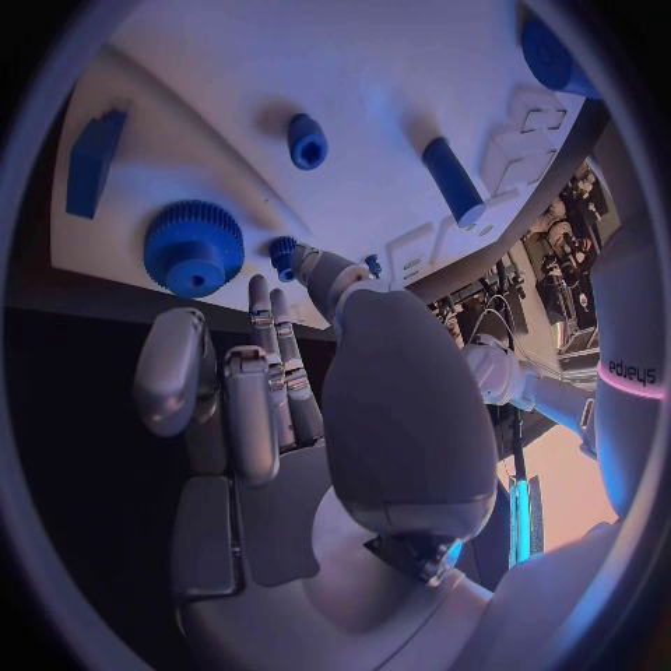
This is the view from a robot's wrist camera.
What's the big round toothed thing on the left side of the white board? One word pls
Gear

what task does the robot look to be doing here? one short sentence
The robot hand seems to be handling small blue parts on a white board, probably for an assembly task.

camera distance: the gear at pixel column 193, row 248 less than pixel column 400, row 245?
Yes

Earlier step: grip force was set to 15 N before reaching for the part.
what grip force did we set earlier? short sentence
The grip force was set to 15 N.

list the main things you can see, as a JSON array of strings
["robot hand", "white board", "blue parts", "cables", "glowing light strip"]

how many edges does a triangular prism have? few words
Nine edges

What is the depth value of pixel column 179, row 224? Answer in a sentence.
From the lens, pixel column 179, row 224 is about 6.7 cm away.

